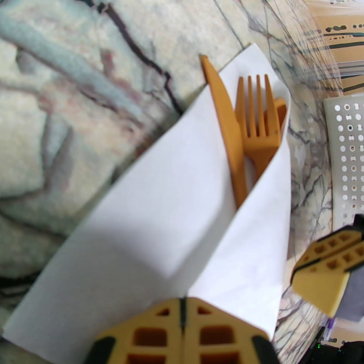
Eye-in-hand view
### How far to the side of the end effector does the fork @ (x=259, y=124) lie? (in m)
right 0.046 metres

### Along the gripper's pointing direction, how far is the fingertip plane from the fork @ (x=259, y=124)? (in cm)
approximately 5.7 centimetres

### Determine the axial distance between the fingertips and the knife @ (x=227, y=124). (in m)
approximately 0.050 metres

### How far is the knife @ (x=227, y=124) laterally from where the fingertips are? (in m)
right 0.028 metres

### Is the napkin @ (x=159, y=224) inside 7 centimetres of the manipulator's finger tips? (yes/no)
yes

